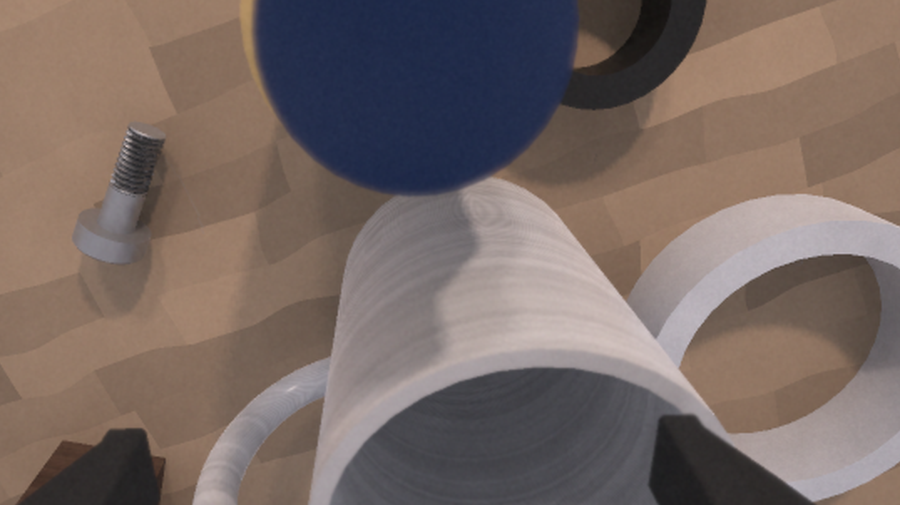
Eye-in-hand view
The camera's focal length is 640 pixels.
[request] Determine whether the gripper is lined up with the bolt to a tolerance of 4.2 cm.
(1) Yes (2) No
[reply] 2
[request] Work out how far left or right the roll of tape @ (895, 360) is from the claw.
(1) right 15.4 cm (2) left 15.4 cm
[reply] 1
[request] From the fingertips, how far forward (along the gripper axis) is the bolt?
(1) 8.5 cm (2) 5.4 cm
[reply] 1
